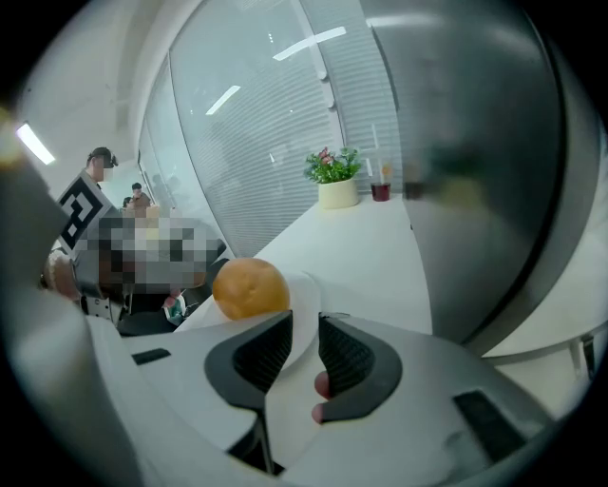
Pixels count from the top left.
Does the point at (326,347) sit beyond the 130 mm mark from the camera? No
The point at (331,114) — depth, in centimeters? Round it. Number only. 38
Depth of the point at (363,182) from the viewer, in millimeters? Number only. 457
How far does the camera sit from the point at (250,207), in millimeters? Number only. 827
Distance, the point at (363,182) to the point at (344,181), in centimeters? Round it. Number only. 13
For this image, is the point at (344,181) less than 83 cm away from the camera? Yes
